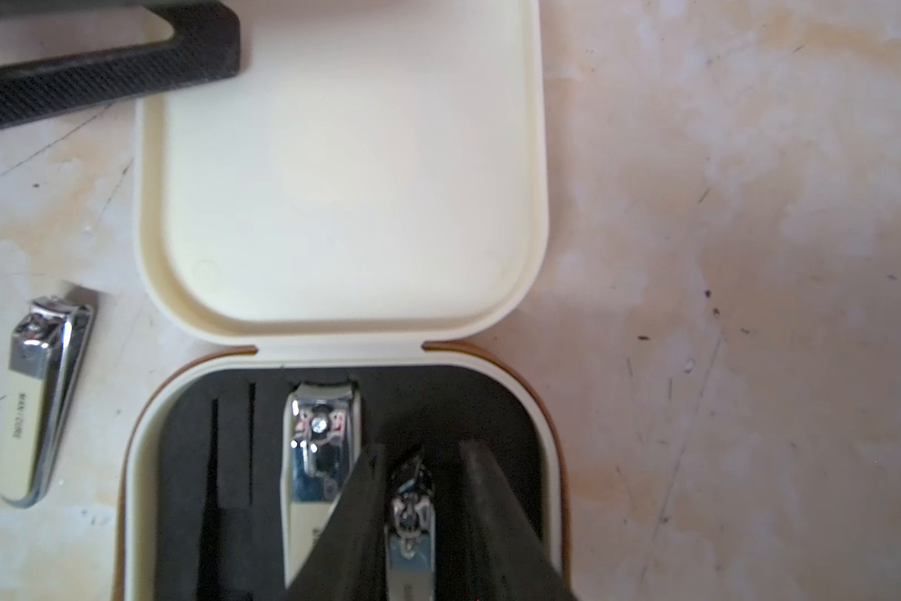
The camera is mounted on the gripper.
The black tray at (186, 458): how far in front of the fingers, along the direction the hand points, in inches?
0.3 in
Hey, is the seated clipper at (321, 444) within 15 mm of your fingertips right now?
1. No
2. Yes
1
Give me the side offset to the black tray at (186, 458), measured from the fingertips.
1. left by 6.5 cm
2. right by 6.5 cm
1
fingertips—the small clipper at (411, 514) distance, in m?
0.010 m
